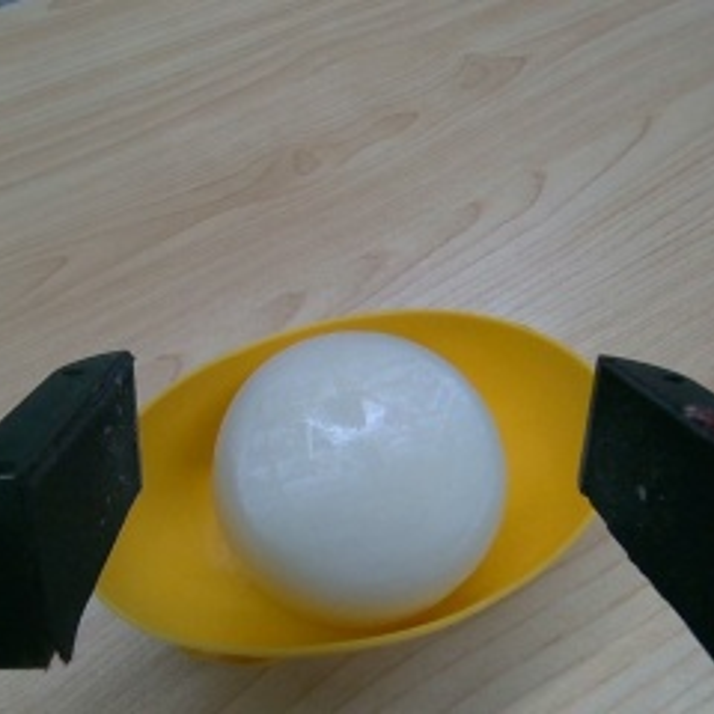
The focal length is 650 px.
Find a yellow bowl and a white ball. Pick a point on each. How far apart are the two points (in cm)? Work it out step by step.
Yellow bowl: pixel (177, 587), depth ≈ 14.9 cm
White ball: pixel (361, 468), depth ≈ 13.5 cm
Gap in the image plane ≈ 5.1 cm
Depth gap = 14.9 − 13.5 = 1.4 cm
Total distance = √(gap in the image plane² + depth gap²) = √(5.1² + 1.4²) = 5.3 cm
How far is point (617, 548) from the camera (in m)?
0.19
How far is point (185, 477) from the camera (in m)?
0.16
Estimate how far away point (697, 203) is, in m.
0.26
